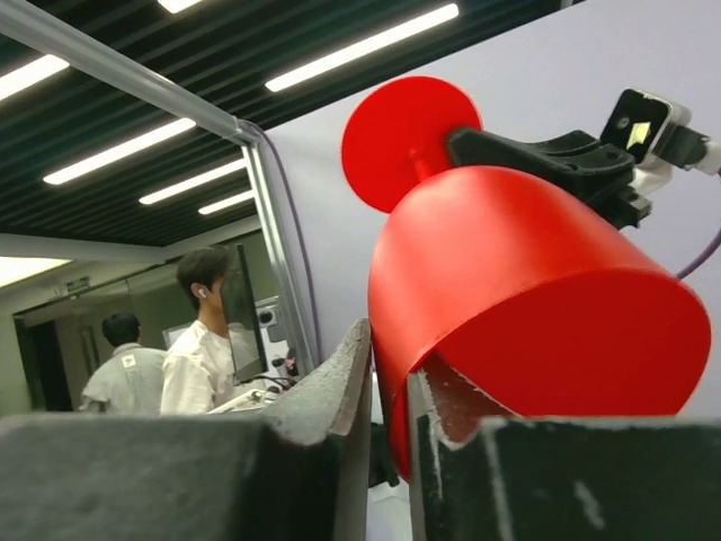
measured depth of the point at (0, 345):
4.9 meters
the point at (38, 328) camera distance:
5.0 meters
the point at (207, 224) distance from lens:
4.9 meters
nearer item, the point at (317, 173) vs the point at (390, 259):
The point at (390, 259)
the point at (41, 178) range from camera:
3.5 meters
